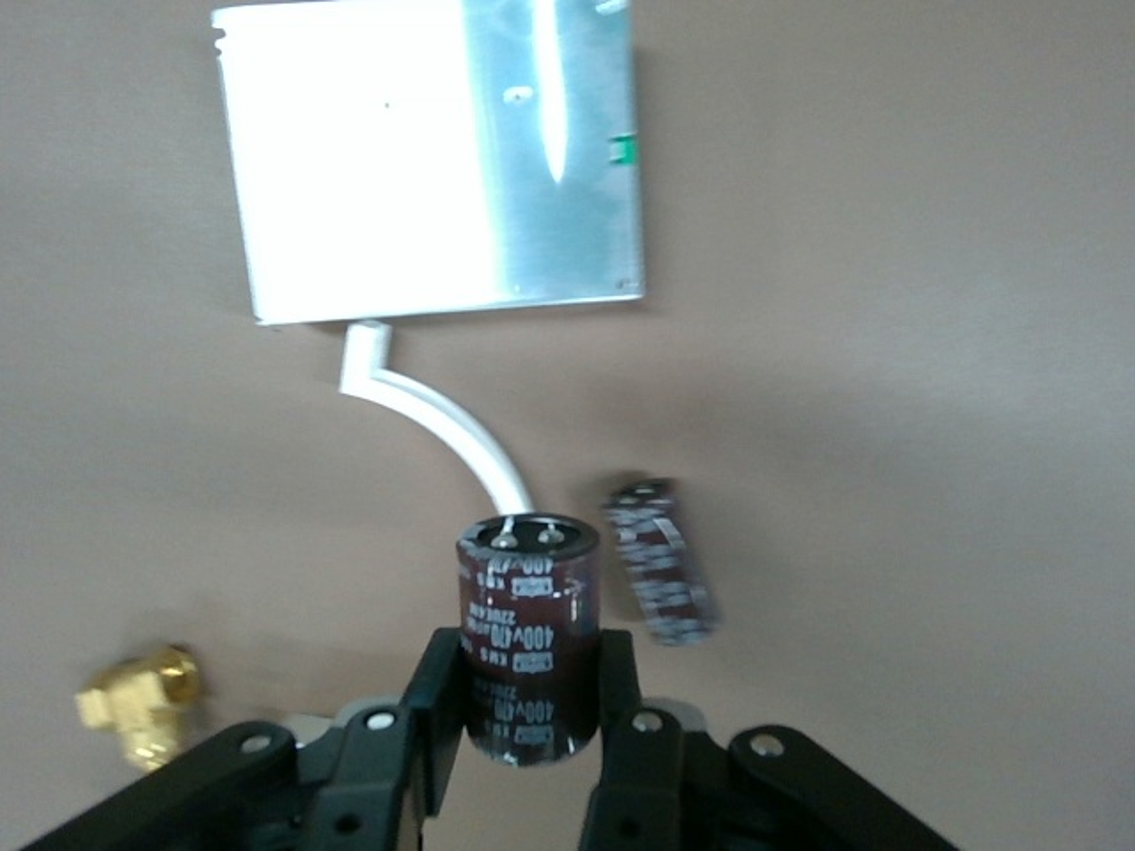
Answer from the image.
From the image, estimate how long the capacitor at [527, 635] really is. 52 mm
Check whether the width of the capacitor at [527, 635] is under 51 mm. Yes
